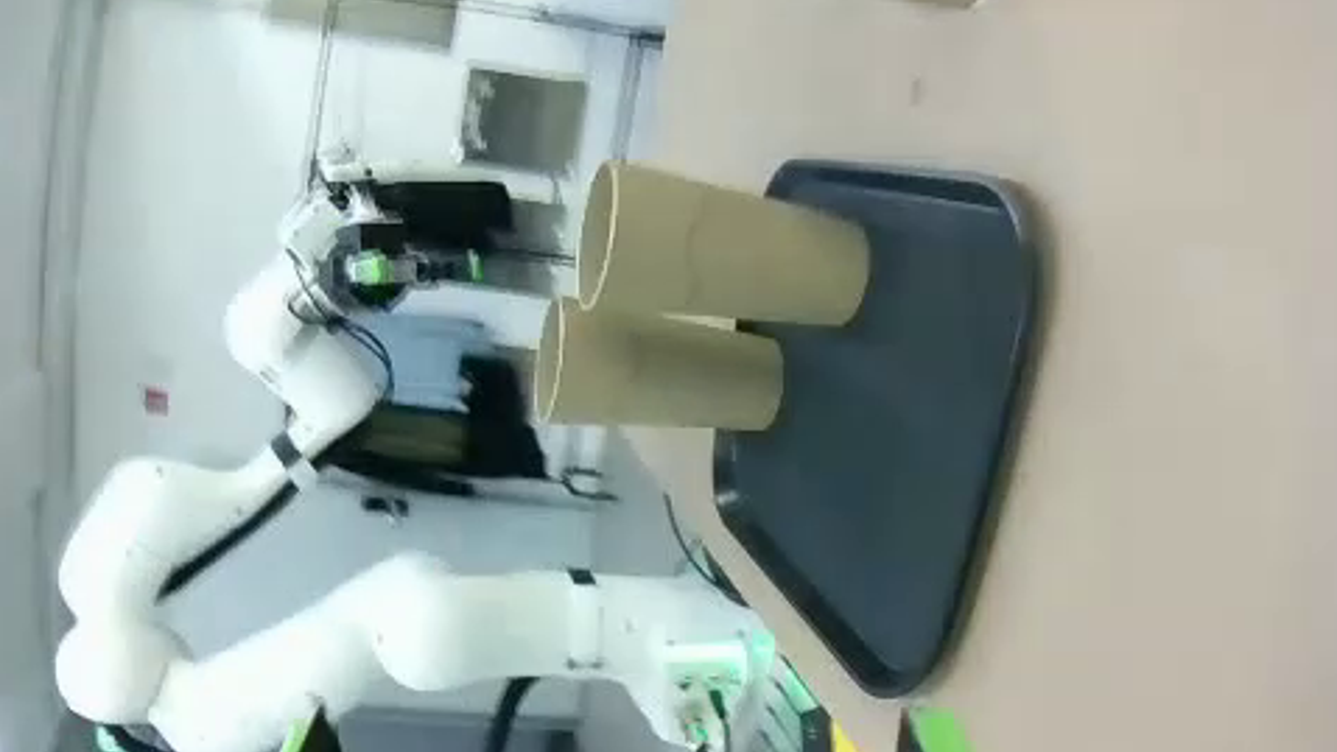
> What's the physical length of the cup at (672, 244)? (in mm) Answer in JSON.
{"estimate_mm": 167}
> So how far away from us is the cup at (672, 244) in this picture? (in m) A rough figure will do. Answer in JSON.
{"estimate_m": 0.53}
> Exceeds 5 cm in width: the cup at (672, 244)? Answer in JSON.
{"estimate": true}
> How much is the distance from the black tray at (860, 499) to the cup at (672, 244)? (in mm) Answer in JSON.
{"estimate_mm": 173}
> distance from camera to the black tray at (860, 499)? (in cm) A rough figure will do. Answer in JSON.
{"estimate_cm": 55}
